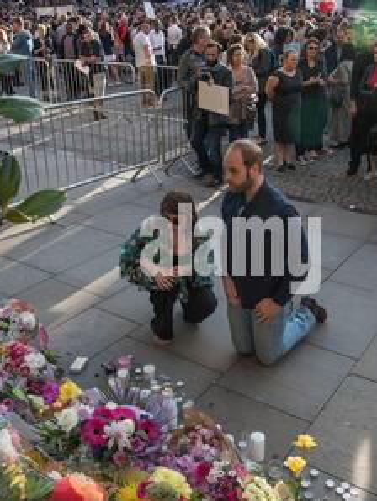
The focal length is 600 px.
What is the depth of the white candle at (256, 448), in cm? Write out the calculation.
Edge pixels: (257, 431), (257, 462)
Actual size ~ 17.4 cm
Size in the image = 462 - 431 = 31 px
Depth = focal length * actual size / size in the image = 600 * 17.4 / 31 = 336.8 cm
